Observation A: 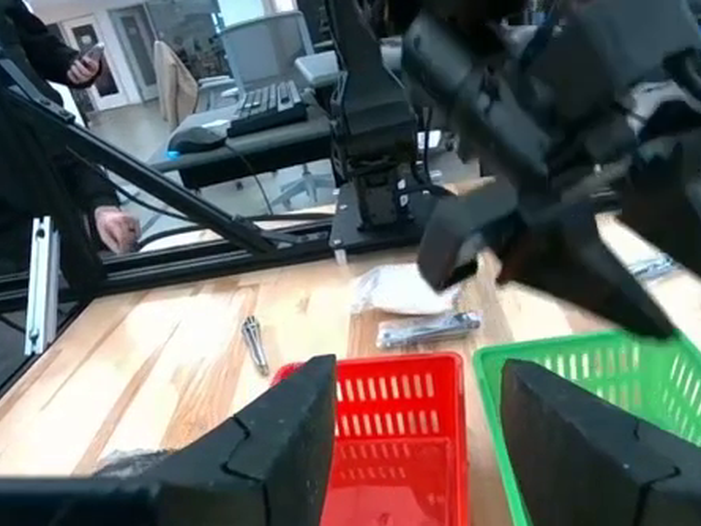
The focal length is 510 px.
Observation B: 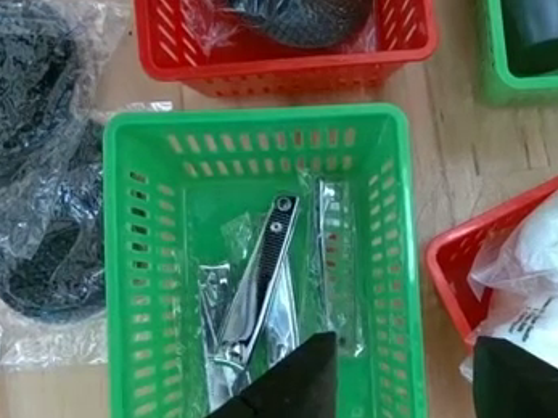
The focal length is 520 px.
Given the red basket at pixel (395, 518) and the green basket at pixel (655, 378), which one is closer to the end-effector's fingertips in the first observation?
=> the red basket
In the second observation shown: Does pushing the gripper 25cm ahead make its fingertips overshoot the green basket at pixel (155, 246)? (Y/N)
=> Y
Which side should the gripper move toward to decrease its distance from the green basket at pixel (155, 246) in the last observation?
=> left
